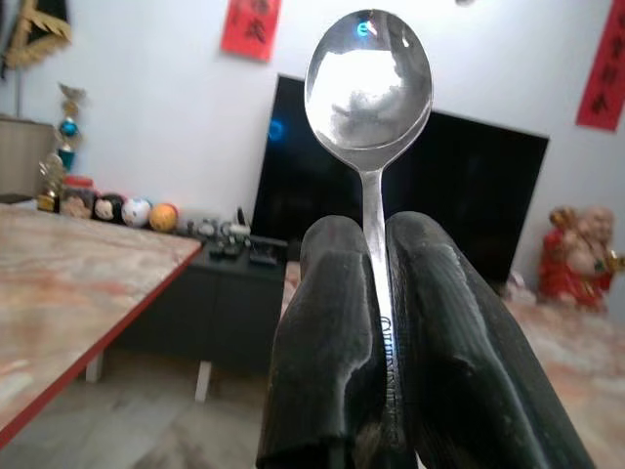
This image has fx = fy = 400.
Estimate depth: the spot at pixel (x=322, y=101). 12.1 centimeters.
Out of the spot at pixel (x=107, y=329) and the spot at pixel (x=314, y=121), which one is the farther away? The spot at pixel (x=107, y=329).
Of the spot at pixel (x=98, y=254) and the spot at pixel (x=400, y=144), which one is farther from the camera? The spot at pixel (x=98, y=254).
